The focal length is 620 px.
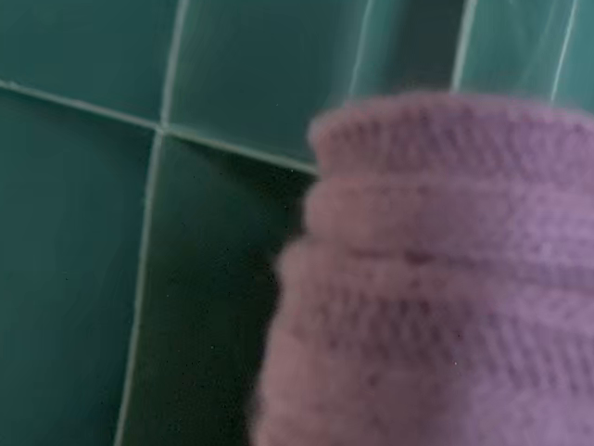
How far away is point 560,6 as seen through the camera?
14.2cm

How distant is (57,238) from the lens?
0.177 m

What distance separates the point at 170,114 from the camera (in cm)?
15.1

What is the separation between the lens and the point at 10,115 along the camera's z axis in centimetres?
16.4

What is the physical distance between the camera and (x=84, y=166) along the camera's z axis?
0.579 ft
